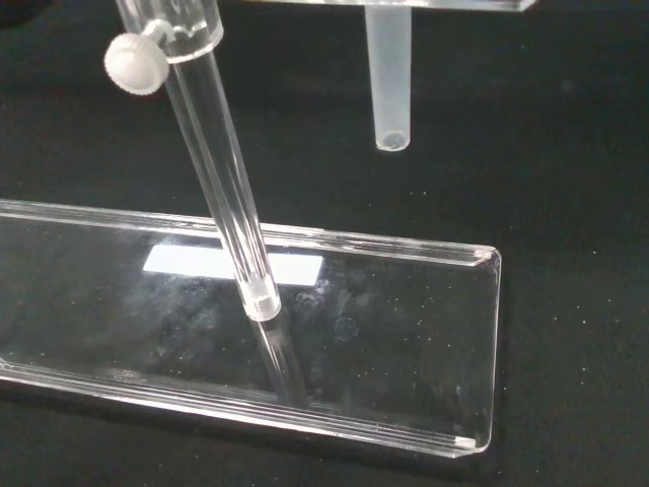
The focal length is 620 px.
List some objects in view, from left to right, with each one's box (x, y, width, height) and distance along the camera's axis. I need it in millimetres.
- clear plastic tray: [0, 200, 501, 258], 260 mm
- translucent plastic test tube: [117, 0, 164, 322], 147 mm
- translucent plastic test tube: [365, 6, 47, 145], 146 mm

